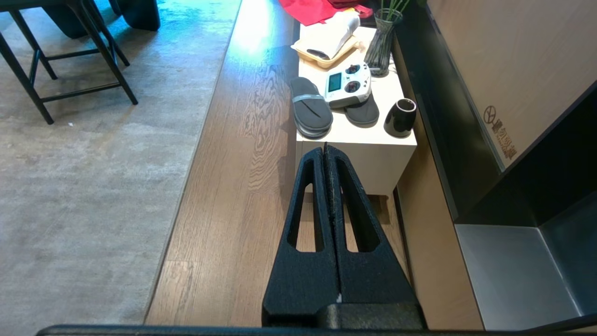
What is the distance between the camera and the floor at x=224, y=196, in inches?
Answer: Roughly 49.7 inches from the viewpoint.
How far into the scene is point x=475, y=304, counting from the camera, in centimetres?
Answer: It's about 69.3 centimetres away.
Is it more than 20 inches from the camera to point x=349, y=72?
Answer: Yes.
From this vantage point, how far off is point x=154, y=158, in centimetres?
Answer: Estimated at 136.2 centimetres.
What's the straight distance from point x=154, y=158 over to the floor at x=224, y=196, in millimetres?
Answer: Straight line: 395 millimetres.
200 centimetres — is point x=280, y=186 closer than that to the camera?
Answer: Yes.
